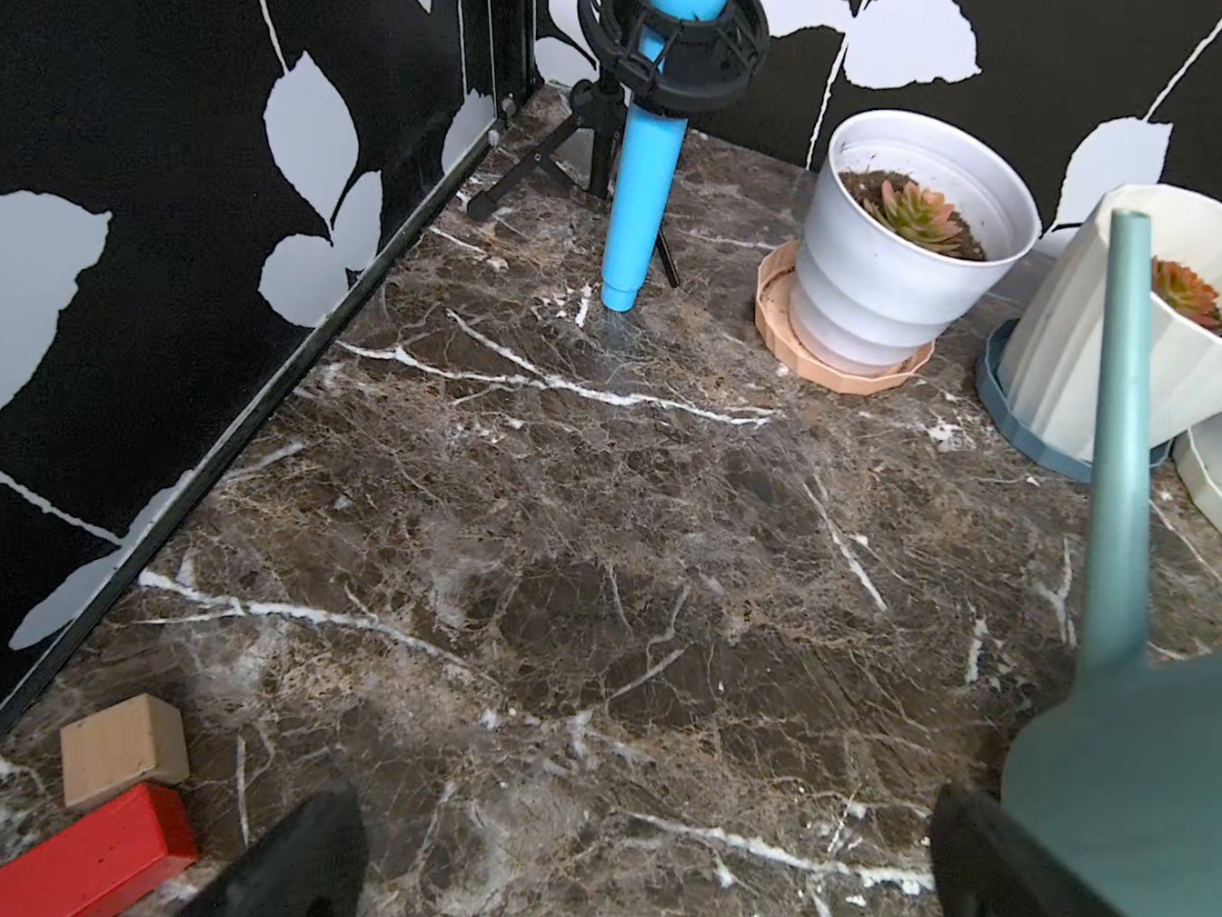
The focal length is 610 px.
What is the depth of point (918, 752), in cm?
30.9
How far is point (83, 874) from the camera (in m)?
0.22
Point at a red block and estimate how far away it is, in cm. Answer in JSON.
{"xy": [88, 874], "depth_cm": 21.7}
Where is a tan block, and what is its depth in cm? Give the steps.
Position in the image: (124, 749)
Edge pixels: (108, 709), (131, 786)
Size in pixels = sqrt((131 - 108)^2 + (786 - 709)^2) = 80 px
True size: about 3.0 cm
Distance from the camera = focal length * true size / size in pixels = 610 * 3.0 / 80 = 22.9 cm
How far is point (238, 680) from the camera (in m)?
0.28
